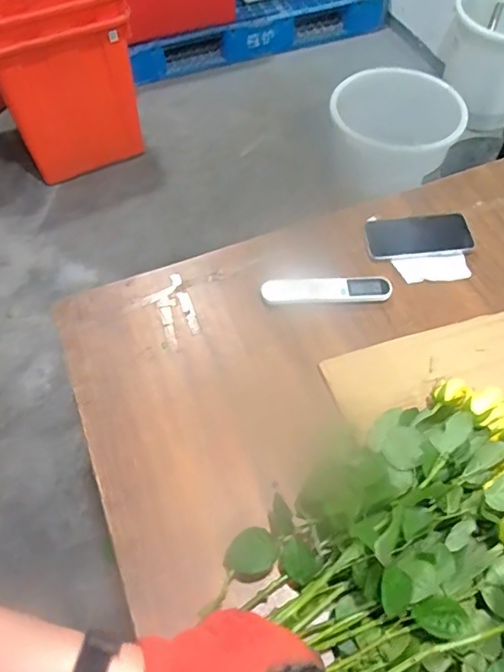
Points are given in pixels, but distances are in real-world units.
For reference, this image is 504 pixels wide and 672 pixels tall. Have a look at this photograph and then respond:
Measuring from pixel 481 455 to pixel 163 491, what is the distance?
1.139 feet

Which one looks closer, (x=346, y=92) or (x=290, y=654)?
(x=290, y=654)

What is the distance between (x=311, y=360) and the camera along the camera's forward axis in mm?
697

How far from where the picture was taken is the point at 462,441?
56.4cm

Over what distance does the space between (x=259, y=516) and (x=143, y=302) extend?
0.331 metres

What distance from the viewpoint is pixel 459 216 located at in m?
0.869

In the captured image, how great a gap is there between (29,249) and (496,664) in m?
1.587

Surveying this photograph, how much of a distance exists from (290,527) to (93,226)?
1.445 m

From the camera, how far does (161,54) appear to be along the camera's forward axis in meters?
2.405

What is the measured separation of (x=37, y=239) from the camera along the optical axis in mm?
1670

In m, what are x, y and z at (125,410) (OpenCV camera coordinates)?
(-0.157, 0.092, 0.667)

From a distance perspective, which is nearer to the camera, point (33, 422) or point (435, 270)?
point (435, 270)

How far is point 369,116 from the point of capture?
6.128ft

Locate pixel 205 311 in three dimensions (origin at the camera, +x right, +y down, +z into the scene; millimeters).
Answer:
(-64, -34, 748)

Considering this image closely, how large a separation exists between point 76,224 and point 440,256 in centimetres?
128.6

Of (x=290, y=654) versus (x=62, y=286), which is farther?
(x=62, y=286)

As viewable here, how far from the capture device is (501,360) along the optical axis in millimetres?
708

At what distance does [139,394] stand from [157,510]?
0.149 m

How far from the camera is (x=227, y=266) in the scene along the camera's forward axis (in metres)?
0.791

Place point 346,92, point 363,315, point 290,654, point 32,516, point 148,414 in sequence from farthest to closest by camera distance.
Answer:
point 346,92 → point 32,516 → point 363,315 → point 148,414 → point 290,654

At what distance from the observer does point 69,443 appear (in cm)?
135.6

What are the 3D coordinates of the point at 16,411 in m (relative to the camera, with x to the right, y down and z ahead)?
(-0.616, 0.196, 1.408)

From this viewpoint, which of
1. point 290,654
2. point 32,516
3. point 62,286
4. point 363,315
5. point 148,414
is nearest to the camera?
point 290,654
